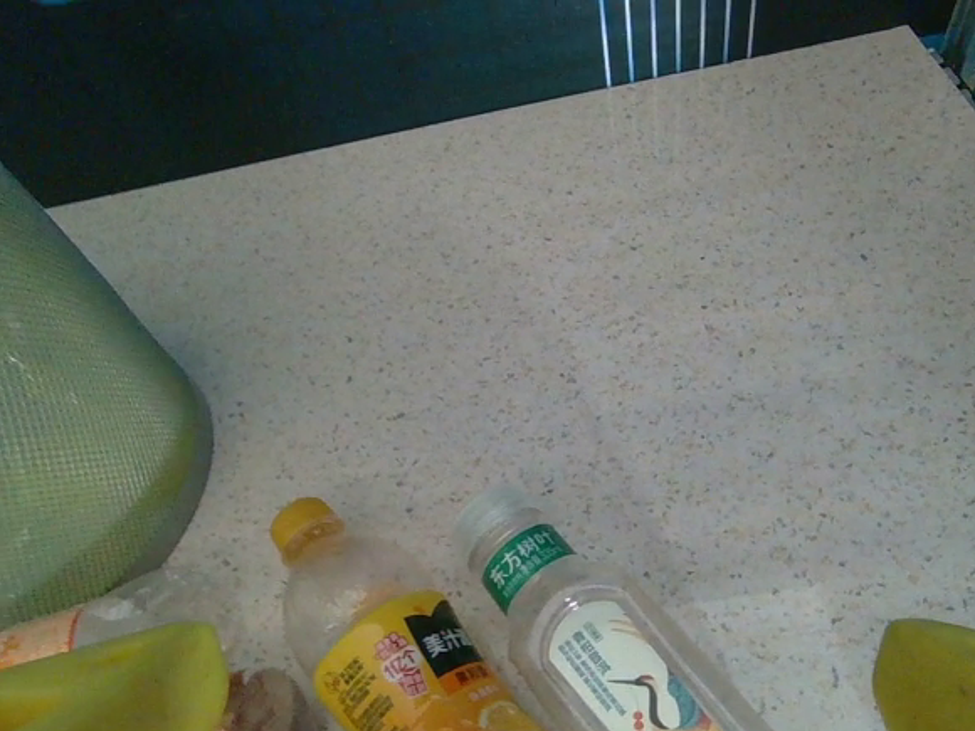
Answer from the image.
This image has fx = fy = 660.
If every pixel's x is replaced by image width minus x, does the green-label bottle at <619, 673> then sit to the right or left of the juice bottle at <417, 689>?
left
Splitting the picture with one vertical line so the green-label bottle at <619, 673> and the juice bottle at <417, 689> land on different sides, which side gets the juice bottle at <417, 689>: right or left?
left
